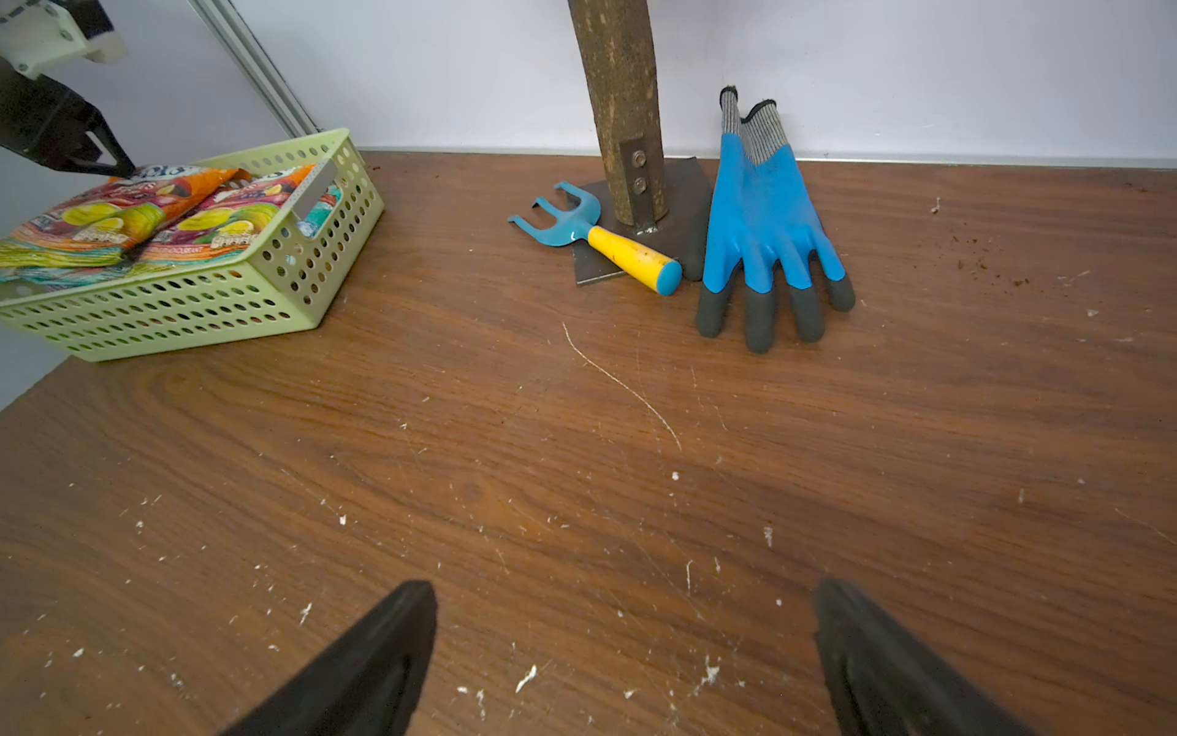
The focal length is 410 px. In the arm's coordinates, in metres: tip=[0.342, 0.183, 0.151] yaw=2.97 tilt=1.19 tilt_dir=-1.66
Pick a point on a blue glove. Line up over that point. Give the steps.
Blue glove: pixel (764, 222)
Where the gripper would land: (663, 682)
Gap right in the picture ≈ 0.105 m
Gap up in the picture ≈ 0.274 m
Picture right, in the arm's axes = (cos(yaw), sin(yaw)) = (cos(2.97), sin(2.97)) = (-0.985, 0.171)
Picture up, in the arm's axes = (-sin(yaw), cos(yaw)) = (-0.171, -0.985)
Move = gap right · picture right + gap up · picture up = 0.105 · (-0.985, 0.171) + 0.274 · (-0.171, -0.985) = (-0.150, -0.252) m
New position = tip + move = (0.342, 0.183) + (-0.150, -0.252) = (0.192, -0.069) m
Length of the move = √((-0.150)² + (-0.252)²) = 0.293 m
Lined up already (within 0.02 m)? 0.293 ≥ 0.02, so no
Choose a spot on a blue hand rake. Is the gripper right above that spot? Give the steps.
Blue hand rake: pixel (598, 235)
Where the gripper would land: (663, 682)
Gap right in the picture ≈ -0.030 m
Gap up in the picture ≈ 0.299 m
Picture right, in the arm's axes = (cos(yaw), sin(yaw)) = (cos(2.97), sin(2.97)) = (-0.985, 0.171)
Picture up, in the arm's axes = (-sin(yaw), cos(yaw)) = (-0.171, -0.985)
Move = gap right · picture right + gap up · picture up = -0.030 · (-0.985, 0.171) + 0.299 · (-0.171, -0.985) = (-0.022, -0.300) m
New position = tip + move = (0.342, 0.183) + (-0.022, -0.300) = (0.320, -0.117) m
Length of the move = √((-0.022)² + (-0.300)²) = 0.301 m
Lined up (within 0.02 m)? 0.301 ≥ 0.02, so no
